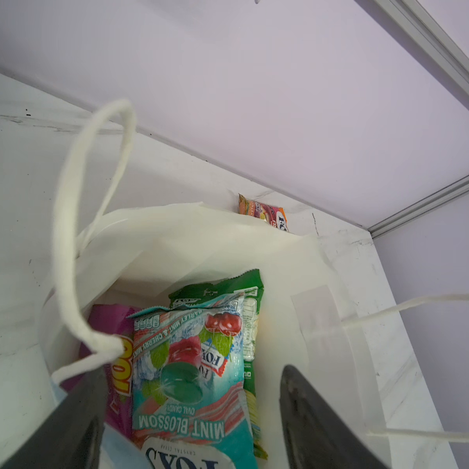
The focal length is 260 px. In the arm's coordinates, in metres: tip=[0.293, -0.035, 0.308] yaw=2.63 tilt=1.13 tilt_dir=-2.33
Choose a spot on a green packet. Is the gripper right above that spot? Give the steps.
Green packet: pixel (218, 284)
Where the gripper would land: (77, 414)
Offset right in the picture ≈ 0.112 m
Offset up in the picture ≈ 0.118 m
Picture right, in the arm's axes = (cos(yaw), sin(yaw)) = (cos(2.63), sin(2.63)) = (-0.872, 0.490)
Picture up, in the arm's axes = (-sin(yaw), cos(yaw)) = (-0.490, -0.872)
Move = offset right · picture right + offset up · picture up = 0.112 · (-0.872, 0.490) + 0.118 · (-0.490, -0.872) = (-0.155, -0.048) m
New position = tip + move = (0.293, -0.035) + (-0.155, -0.048) = (0.138, -0.083) m
Length of the move = √((-0.155)² + (-0.048)²) = 0.162 m
Lined up (within 0.02 m)? 0.162 ≥ 0.02, so no
